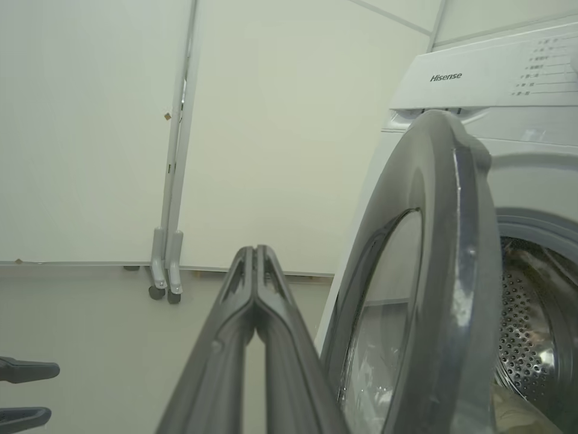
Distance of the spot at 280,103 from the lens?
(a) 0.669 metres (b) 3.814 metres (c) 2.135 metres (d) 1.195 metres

(d) 1.195 metres

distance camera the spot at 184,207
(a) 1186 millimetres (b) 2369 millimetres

(a) 1186 millimetres

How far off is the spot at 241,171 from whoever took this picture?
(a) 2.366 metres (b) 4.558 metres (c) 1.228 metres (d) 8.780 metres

(c) 1.228 metres

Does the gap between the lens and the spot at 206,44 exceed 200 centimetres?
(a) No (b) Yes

(a) No

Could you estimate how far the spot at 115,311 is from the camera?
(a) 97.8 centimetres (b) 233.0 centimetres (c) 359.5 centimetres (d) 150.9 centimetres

(a) 97.8 centimetres

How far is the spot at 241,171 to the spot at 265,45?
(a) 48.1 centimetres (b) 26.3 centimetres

(a) 48.1 centimetres

